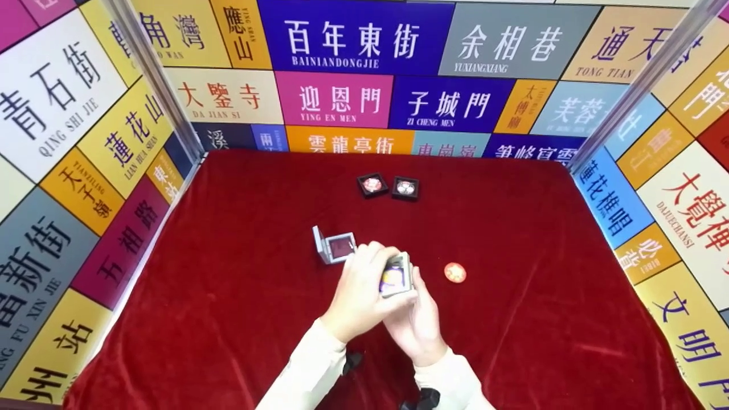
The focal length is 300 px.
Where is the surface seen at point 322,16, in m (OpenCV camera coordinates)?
(-0.076, -0.419, 0.651)

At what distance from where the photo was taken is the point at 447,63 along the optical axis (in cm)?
73.0

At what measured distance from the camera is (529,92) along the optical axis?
0.787 meters

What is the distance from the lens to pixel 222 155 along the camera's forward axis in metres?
0.935

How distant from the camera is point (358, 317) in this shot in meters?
0.433

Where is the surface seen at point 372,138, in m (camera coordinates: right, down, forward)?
(0.046, -0.218, 0.920)

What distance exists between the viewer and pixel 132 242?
2.399 feet

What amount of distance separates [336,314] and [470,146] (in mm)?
715

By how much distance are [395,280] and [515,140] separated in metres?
0.686

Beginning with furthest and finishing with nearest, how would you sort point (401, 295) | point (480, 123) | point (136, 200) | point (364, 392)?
point (480, 123), point (136, 200), point (364, 392), point (401, 295)

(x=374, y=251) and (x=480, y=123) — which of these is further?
(x=480, y=123)

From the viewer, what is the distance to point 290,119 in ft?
2.889

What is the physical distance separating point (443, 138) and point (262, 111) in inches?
21.45

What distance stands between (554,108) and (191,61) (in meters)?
0.958

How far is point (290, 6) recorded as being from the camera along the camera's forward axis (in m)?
0.636

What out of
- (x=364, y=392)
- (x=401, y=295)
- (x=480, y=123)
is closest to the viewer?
(x=401, y=295)

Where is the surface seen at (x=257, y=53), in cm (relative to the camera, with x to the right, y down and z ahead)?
(-24.2, -37.9, 72.6)

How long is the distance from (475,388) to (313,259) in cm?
40.5

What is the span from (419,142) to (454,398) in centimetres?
69.2

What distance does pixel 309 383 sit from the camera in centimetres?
42.1

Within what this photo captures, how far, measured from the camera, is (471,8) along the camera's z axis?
62.9 centimetres

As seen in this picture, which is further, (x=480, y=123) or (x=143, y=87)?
(x=480, y=123)
